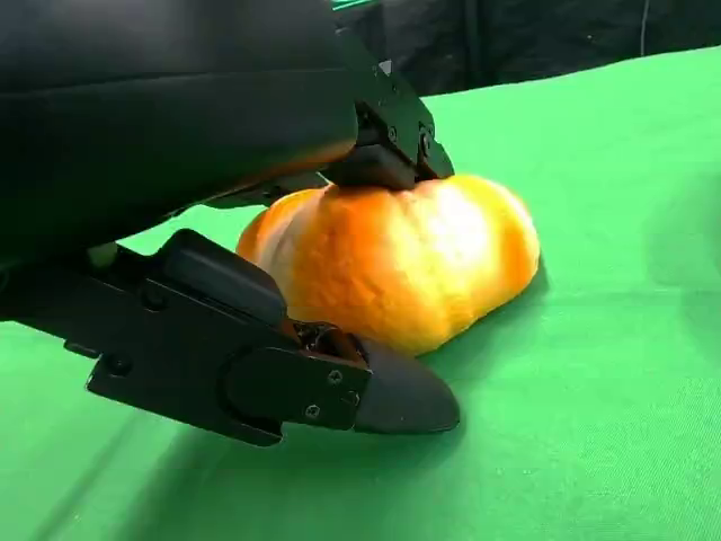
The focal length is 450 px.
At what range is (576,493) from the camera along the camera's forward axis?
3.73 inches

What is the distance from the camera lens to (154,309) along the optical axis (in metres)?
0.077

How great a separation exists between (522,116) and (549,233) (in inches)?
6.87

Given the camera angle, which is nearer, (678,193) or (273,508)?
(273,508)

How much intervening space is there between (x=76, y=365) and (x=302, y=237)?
134 mm

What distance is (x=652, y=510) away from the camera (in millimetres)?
88

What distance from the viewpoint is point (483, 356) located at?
5.34 inches

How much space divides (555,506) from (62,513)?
0.131 meters

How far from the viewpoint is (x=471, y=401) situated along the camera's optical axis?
0.402ft

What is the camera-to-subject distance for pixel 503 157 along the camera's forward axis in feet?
0.892

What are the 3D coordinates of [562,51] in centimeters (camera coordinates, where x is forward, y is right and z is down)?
(65.8, 29.3, -33.2)

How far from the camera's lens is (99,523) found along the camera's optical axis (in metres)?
0.118

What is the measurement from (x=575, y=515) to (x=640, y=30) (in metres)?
0.744

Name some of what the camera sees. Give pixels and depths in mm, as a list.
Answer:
- roll (394, 258): 121 mm

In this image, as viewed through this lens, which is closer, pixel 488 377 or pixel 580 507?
pixel 580 507

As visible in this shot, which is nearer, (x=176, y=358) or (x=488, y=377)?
(x=176, y=358)

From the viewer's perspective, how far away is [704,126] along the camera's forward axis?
0.783ft

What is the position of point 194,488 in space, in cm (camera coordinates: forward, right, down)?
(12.0, -4.7, 5.9)
